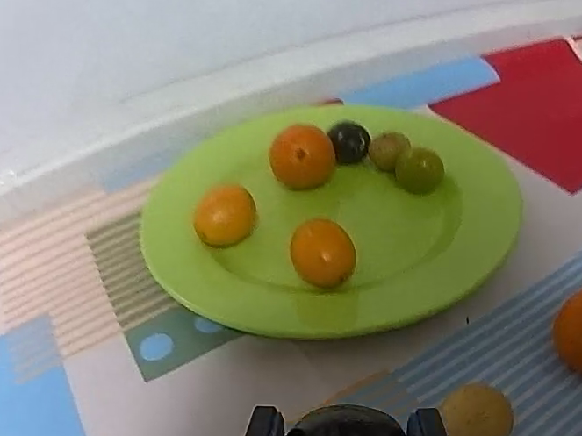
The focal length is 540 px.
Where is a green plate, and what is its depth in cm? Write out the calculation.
Position in the image: (427, 251)
Endpoints: (141, 221), (520, 221)
Span in pixels = 520 − 141 = 379 px
Actual span ≈ 21.3 cm
Depth = focal length × actual span / span in pixels = 540 × 21.3 / 379 = 30.3 cm
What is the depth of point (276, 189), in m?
0.335
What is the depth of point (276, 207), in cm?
32.3
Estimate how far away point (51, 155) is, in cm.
32.0
